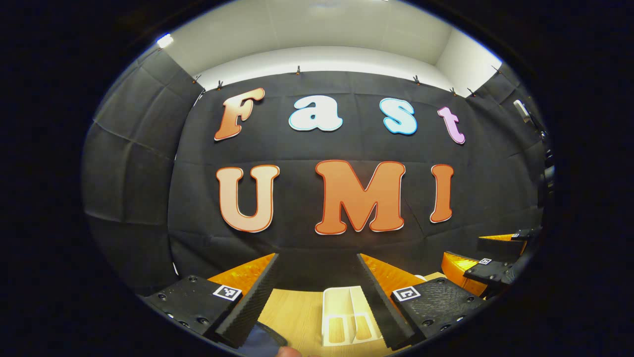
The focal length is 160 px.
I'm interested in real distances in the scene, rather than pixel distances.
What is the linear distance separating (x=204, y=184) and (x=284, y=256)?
542 mm

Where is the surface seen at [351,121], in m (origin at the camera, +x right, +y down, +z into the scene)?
(0.155, -0.302, 0.644)

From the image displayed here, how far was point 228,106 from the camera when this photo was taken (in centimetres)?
69.7

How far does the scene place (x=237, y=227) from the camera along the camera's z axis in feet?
2.018

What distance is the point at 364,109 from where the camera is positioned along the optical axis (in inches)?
25.42

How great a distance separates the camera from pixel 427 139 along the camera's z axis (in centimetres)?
60.3

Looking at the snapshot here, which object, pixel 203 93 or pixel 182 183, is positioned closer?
pixel 182 183

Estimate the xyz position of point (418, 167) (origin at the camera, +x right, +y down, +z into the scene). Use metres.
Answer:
(0.442, -0.068, 0.580)

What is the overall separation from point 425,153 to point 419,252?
502 millimetres

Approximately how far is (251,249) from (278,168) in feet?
1.428

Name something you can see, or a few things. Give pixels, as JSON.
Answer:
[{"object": "bookshelf", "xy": [346, 314]}, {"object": "schoolbag", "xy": [262, 340]}, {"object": "light wood table", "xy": [292, 312]}]

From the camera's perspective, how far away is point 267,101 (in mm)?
692

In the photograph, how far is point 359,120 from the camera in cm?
64.2

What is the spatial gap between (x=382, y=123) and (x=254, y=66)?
3.408ft

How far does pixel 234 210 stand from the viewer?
621 millimetres

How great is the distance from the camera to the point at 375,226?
22.52 inches
